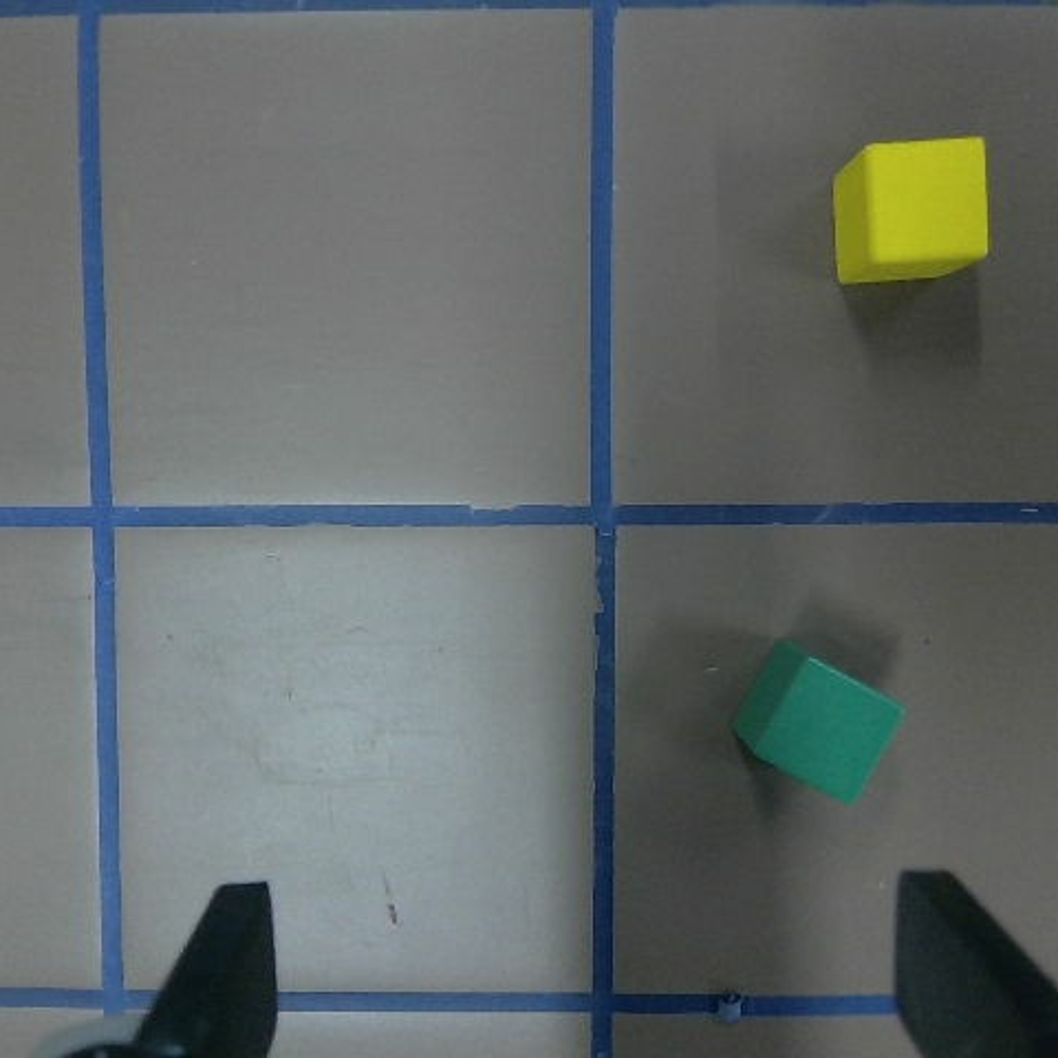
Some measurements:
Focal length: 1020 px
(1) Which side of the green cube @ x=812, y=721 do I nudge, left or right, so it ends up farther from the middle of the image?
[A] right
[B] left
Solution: B
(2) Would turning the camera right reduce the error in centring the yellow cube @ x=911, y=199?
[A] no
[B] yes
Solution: B
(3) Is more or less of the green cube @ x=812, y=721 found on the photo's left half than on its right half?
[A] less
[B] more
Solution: A
